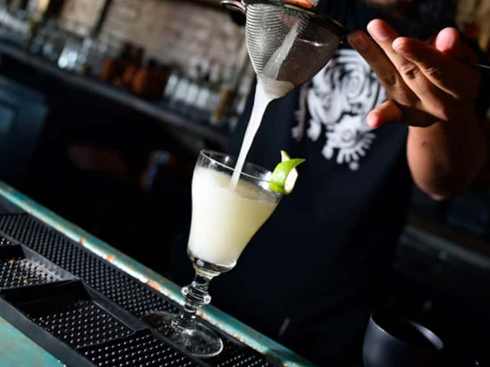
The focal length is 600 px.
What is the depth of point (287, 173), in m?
0.913
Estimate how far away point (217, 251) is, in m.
0.930
